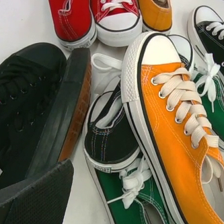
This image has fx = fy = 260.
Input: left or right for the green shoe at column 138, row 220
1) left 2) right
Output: 1
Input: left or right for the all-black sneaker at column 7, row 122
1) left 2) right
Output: 1
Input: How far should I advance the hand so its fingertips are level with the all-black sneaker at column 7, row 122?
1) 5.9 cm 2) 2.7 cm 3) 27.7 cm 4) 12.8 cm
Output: 4
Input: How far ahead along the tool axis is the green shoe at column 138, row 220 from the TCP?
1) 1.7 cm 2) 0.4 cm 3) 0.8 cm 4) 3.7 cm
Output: 4
